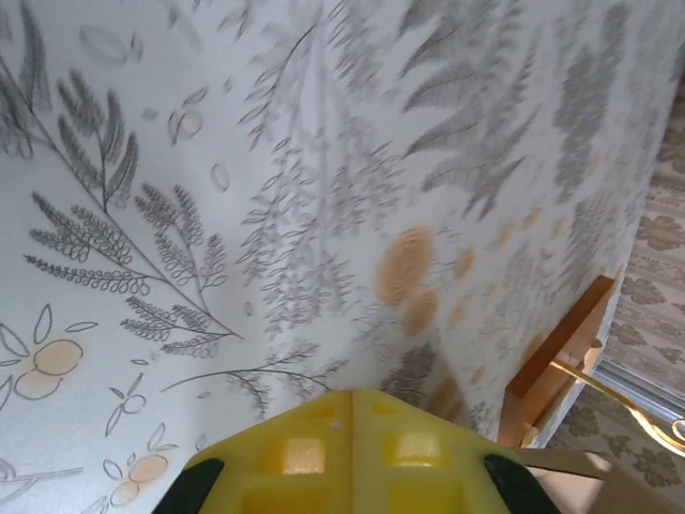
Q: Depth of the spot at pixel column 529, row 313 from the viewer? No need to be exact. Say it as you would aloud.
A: thirty-seven centimetres
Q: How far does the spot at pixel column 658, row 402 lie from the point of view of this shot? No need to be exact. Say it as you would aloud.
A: seventy-nine centimetres
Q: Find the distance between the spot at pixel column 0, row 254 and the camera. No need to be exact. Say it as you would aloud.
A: nine centimetres
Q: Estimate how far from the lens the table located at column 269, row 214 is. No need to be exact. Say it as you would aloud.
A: thirteen centimetres
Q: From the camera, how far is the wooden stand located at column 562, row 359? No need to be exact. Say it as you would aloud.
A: forty-six centimetres
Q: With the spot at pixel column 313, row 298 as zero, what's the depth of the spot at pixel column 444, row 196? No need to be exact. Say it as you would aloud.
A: four centimetres
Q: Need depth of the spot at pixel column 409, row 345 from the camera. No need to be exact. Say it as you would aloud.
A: twenty-three centimetres
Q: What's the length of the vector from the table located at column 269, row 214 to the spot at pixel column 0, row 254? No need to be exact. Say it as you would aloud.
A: seven centimetres
